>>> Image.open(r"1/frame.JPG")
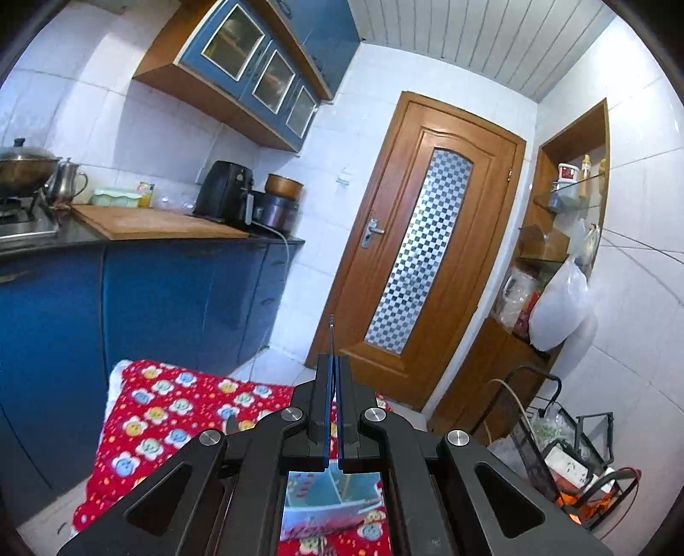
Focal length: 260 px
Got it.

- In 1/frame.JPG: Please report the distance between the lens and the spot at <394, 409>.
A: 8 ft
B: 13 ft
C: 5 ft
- C
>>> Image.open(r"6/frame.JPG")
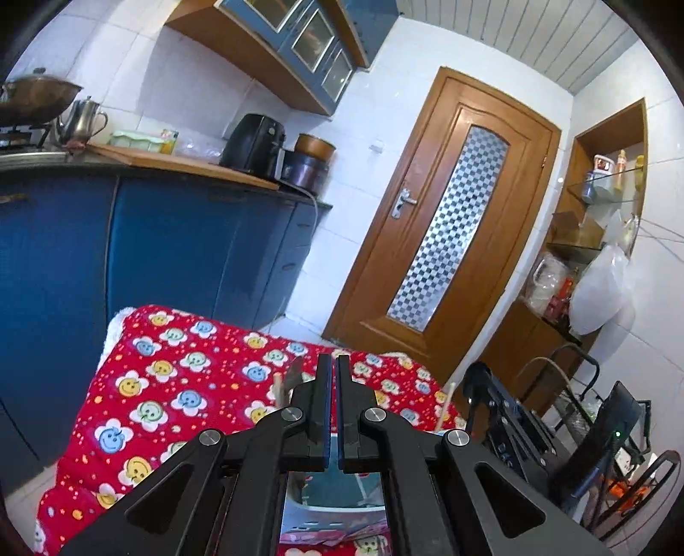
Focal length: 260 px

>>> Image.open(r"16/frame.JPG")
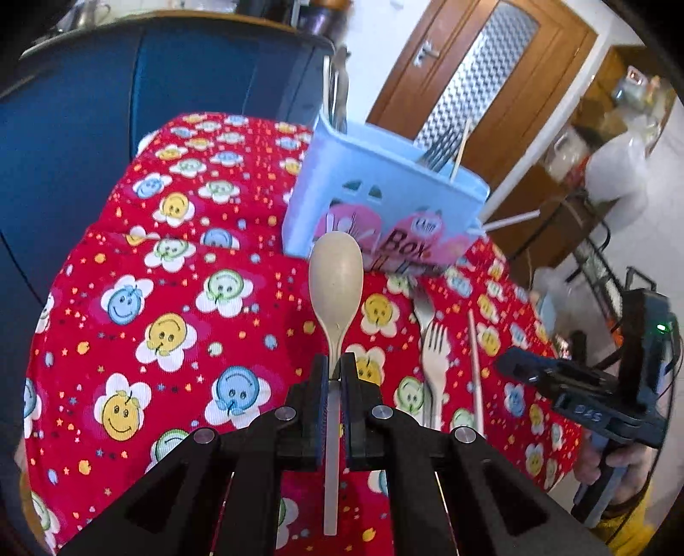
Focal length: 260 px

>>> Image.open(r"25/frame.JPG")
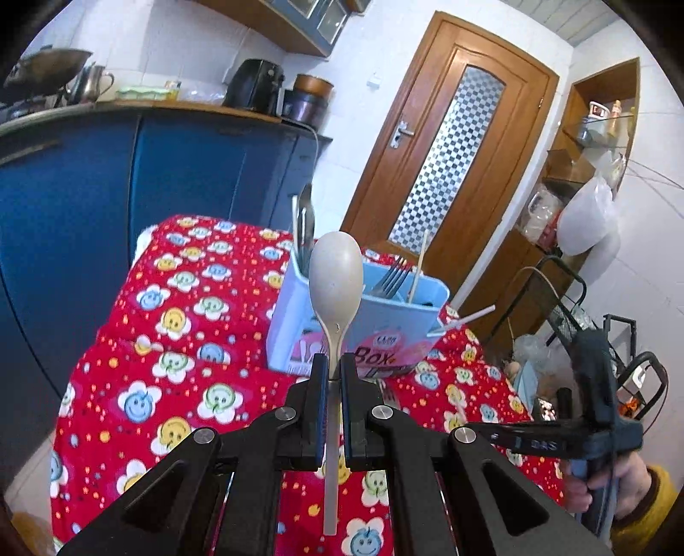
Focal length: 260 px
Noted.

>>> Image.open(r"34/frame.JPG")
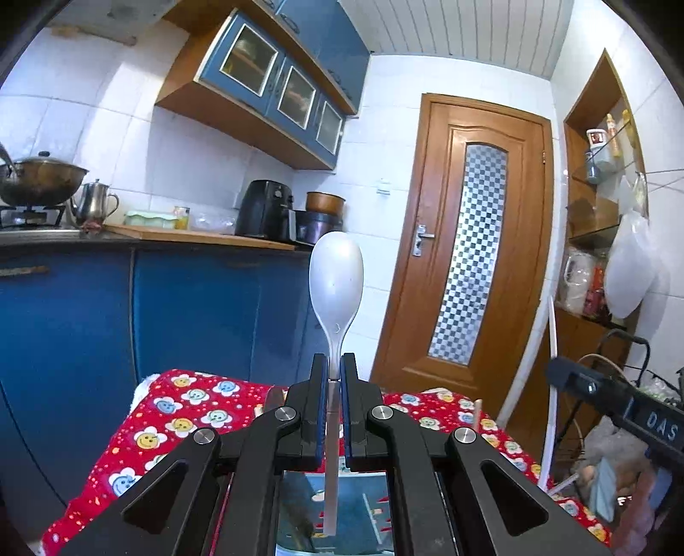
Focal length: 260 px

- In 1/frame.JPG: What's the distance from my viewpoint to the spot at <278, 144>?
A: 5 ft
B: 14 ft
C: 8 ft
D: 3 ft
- A
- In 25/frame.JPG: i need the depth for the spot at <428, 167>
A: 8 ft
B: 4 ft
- B
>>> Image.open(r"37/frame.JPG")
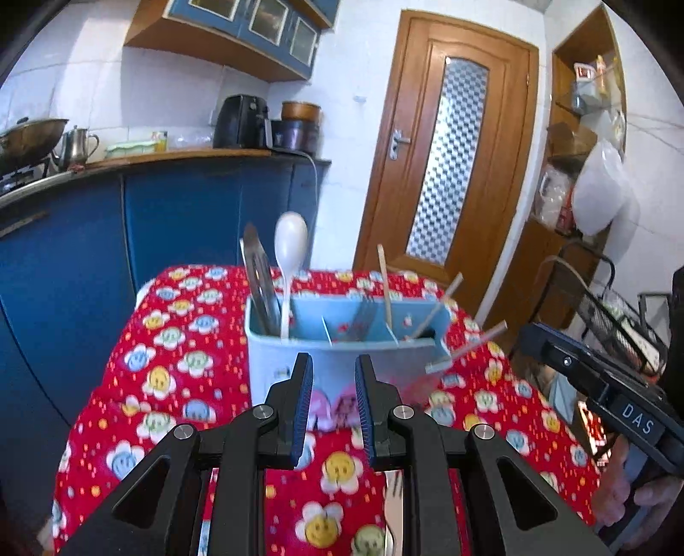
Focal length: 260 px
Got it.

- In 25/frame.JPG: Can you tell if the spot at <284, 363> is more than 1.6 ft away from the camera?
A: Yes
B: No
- B
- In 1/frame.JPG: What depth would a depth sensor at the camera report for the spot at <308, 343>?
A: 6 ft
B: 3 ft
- A
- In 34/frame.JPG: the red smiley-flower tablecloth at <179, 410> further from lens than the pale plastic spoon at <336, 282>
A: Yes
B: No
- A
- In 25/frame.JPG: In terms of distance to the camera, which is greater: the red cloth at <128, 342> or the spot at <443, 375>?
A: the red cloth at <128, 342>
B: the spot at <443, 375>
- B
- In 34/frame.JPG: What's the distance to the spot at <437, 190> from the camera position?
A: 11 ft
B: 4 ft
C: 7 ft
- B
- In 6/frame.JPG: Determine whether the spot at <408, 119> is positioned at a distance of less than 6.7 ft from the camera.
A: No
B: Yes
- B
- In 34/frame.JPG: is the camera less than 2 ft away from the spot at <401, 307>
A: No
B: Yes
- A
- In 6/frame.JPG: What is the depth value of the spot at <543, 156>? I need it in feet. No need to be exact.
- 3 ft.
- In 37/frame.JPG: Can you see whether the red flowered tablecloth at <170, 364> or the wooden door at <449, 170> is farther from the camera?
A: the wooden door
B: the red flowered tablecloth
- A
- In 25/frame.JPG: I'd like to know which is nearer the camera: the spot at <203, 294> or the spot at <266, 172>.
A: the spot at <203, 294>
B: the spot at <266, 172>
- A
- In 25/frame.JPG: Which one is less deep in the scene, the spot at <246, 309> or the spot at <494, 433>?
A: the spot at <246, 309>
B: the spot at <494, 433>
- B
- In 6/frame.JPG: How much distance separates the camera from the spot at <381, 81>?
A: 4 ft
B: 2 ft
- A
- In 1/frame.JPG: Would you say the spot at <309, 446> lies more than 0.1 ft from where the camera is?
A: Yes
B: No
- A
